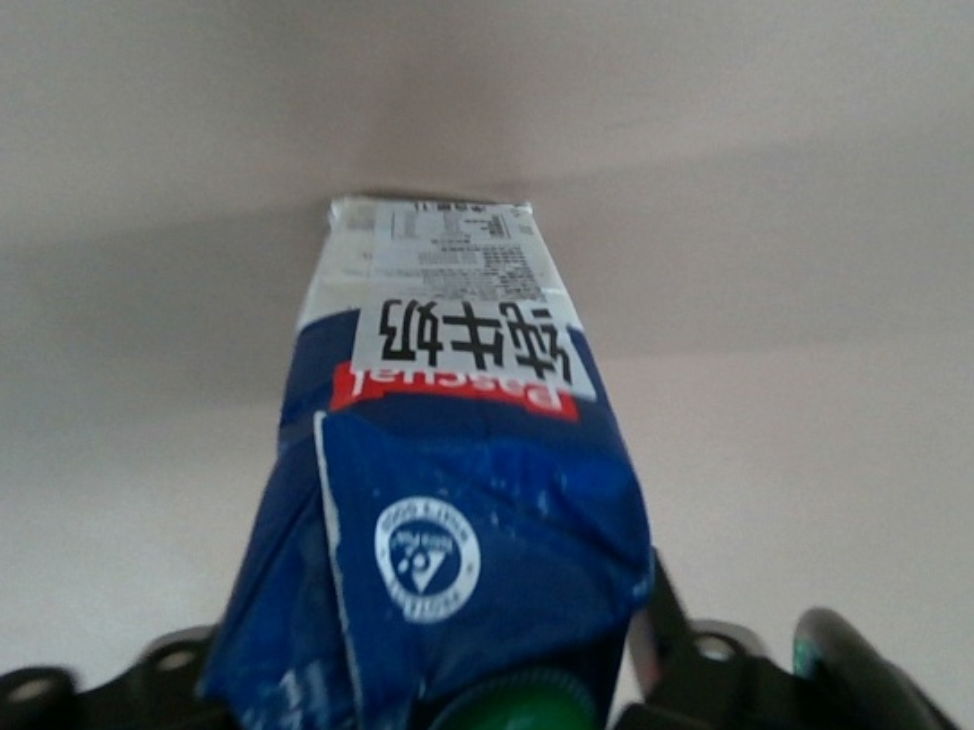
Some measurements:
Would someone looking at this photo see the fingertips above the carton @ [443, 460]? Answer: no
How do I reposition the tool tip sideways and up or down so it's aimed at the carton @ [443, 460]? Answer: 2 millimeters to the left and 38 millimeters up
